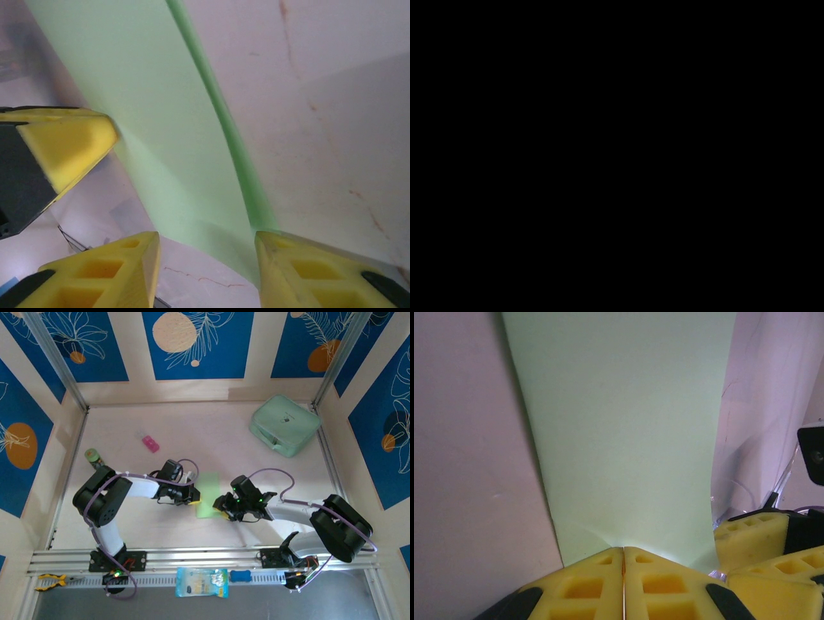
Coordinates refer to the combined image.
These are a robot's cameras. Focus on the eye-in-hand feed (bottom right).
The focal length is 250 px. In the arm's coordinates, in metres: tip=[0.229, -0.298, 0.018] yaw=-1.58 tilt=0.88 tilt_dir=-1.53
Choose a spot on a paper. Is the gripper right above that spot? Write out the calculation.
Paper: pixel (625, 427)
Where the gripper would land: (619, 557)
Error right in the image ≈ 0.004 m
Error up in the image ≈ 0.049 m
Image right, in the arm's axes = (cos(yaw), sin(yaw)) = (cos(-1.58), sin(-1.58)) = (-0.009, -1.000)
Image up, in the arm's axes = (-sin(yaw), cos(yaw)) = (1.000, -0.009)
Move = error right × image right + error up × image up = 0.004 × (-0.009, -1.000) + 0.049 × (1.000, -0.009) = (0.049, -0.004) m
Target = tip + move = (0.229, -0.298) + (0.049, -0.004) = (0.278, -0.302) m
Length of the move = √(0.049² + (-0.004)²) = 0.049 m
Lined up (within 0.02 m)? 0.049 ≥ 0.02, so no
